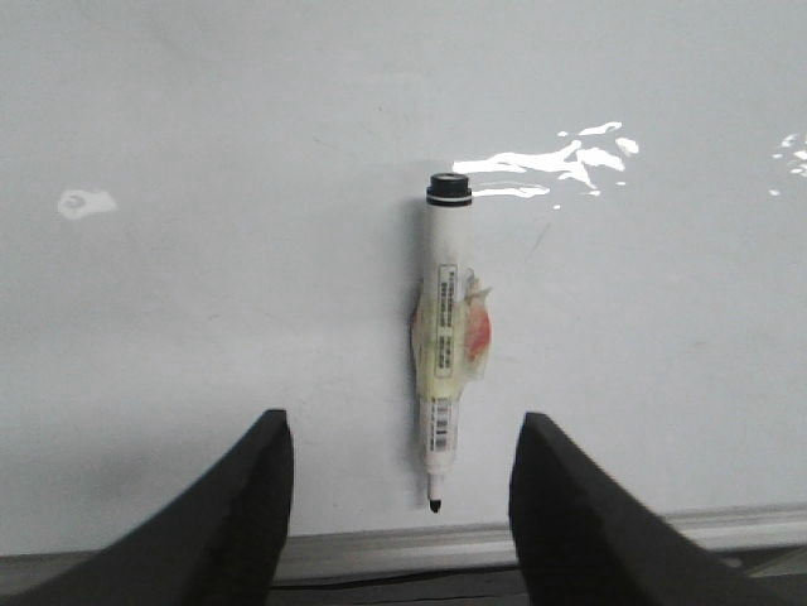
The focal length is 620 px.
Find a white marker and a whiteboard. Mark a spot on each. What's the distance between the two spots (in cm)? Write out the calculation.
White marker: at (449, 341), depth ≈ 22.0 cm
Whiteboard: at (217, 164), depth ≈ 22.5 cm
Gap in the image plane ≈ 10.5 cm
Depth gap = 22.5 - 22.0 = 0.5 cm
Straight-line distance = √(gap in the image plane² + depth gap²) = √(10.5² + 0.5²) = 10.5 cm
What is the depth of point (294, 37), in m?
0.213
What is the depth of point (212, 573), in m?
0.069
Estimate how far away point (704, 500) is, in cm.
27.4
